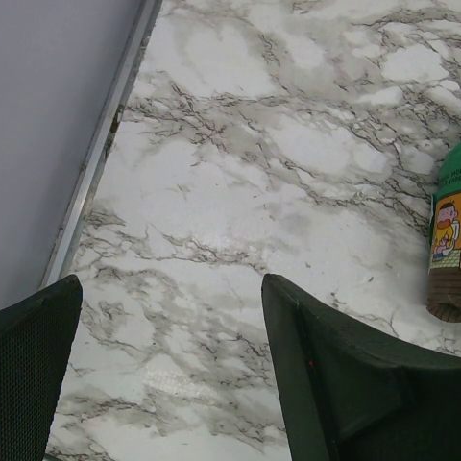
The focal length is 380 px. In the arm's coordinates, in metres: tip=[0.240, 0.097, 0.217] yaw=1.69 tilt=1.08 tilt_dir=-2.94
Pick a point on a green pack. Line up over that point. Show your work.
Green pack: pixel (460, 283)
Spot straight below the gripper: (211, 298)
Error right in the picture ≈ 0.180 m
Error up in the picture ≈ 0.006 m
Picture right, in the arm's axes = (cos(yaw), sin(yaw)) = (cos(1.69), sin(1.69)) = (-0.119, 0.993)
Picture up, in the arm's axes = (-sin(yaw), cos(yaw)) = (-0.993, -0.119)
Move = error right · picture right + error up · picture up = 0.180 · (-0.119, 0.993) + 0.006 · (-0.993, -0.119) = (-0.027, 0.178) m
Goal = tip + move = (0.240, 0.097) + (-0.027, 0.178) = (0.213, 0.275) m
Length of the move = √((-0.027)² + 0.178²) = 0.180 m
Lined up to begin with (within 0.02 m)? 0.180 ≥ 0.02, so no
